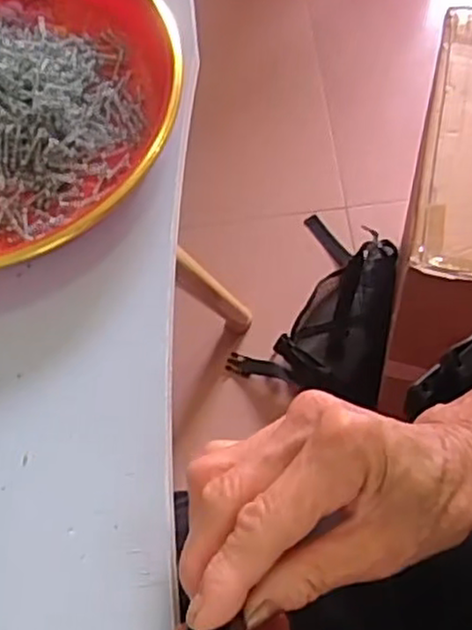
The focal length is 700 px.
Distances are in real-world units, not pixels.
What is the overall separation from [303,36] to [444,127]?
0.82 m

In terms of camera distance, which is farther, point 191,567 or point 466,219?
point 466,219

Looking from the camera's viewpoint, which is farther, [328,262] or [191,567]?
[328,262]

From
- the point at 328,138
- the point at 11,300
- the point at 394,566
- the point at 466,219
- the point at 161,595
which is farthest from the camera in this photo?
the point at 328,138

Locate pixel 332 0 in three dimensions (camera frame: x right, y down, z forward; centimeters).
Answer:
(20.6, -65.1, 151.8)

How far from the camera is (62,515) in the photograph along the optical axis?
0.31 meters

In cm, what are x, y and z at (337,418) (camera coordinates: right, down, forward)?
(3.7, 3.8, 25.2)

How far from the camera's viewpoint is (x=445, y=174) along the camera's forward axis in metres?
0.68

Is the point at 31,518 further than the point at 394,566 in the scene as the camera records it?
Yes

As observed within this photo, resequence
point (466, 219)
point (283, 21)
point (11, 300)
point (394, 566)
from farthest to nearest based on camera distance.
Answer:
point (283, 21) > point (466, 219) > point (11, 300) > point (394, 566)

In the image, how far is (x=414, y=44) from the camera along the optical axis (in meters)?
1.50

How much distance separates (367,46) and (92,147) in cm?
120.0

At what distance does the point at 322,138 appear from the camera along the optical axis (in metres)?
1.29

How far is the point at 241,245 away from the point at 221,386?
24.3 cm

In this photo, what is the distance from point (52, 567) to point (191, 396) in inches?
31.02

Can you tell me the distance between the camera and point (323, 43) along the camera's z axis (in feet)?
4.66

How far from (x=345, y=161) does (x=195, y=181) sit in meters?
0.28

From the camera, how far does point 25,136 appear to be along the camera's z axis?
0.38m

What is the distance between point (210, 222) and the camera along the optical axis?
3.931ft

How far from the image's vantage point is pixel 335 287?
3.715ft

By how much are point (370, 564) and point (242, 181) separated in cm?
103.8

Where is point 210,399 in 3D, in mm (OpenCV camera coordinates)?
(-37, 134, 1096)

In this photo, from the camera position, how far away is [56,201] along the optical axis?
1.242 feet
